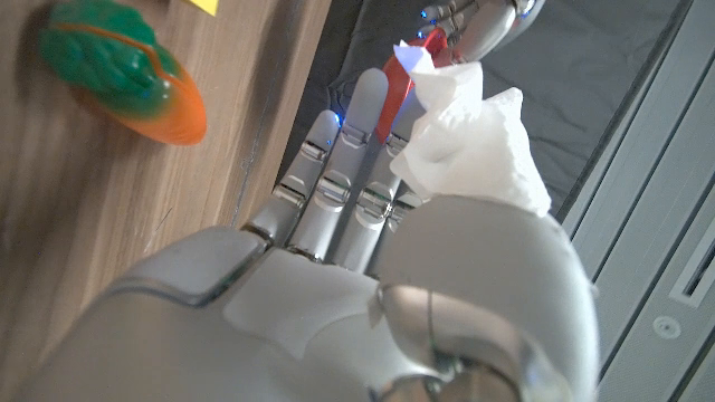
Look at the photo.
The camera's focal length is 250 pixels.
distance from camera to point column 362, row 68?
617 mm
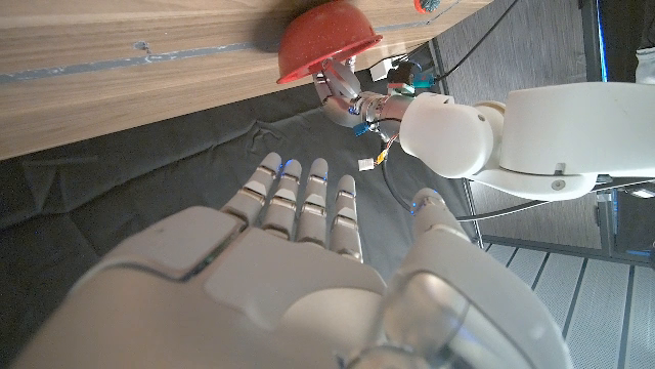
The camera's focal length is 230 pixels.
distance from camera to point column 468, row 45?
1683 mm
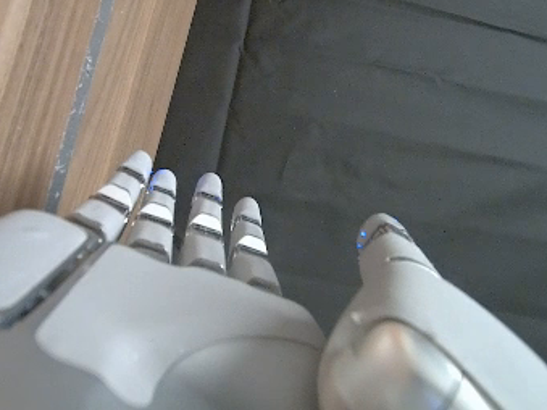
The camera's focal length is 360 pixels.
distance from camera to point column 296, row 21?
503 mm
